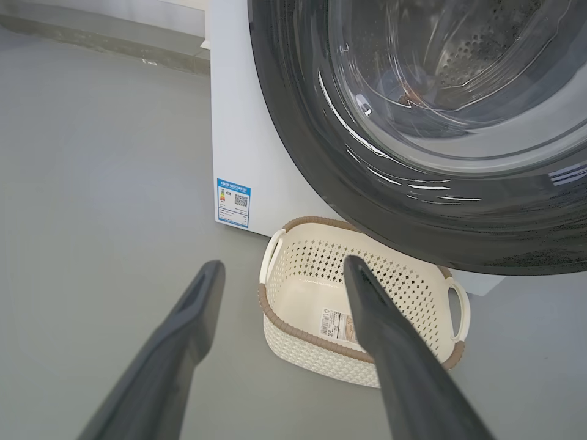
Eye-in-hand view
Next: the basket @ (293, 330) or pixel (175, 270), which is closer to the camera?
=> The basket @ (293, 330).
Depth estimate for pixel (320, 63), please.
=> 0.36 metres.
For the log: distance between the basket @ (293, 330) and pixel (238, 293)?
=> 0.20 metres.
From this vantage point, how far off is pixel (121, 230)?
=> 0.59 metres.
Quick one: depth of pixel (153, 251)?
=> 0.57 metres.
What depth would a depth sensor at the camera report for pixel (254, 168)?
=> 0.51 metres.
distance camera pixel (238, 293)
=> 0.54 metres.
